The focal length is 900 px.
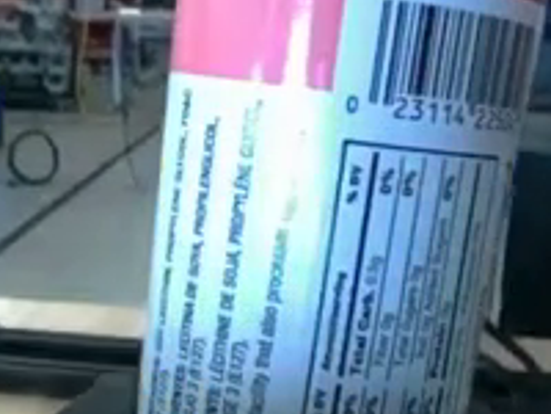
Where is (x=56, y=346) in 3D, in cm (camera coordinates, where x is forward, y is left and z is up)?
(66.0, 16.7, -10.6)

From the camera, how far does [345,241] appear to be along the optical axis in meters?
0.075

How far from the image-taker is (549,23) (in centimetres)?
89.2

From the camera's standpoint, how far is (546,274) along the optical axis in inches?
34.76

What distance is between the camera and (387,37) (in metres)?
0.073

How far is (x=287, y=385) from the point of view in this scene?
7.7cm

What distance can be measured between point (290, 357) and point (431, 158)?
20 mm

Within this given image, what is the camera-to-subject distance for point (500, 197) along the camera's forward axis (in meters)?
0.082

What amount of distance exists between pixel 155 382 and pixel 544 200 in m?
0.821

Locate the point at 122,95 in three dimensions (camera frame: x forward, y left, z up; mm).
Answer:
(6097, 1060, 758)

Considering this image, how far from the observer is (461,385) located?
84 millimetres

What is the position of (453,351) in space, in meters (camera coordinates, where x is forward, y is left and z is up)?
(0.081, -0.016, -0.013)

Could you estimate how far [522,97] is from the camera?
0.267 ft

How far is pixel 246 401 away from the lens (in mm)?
78
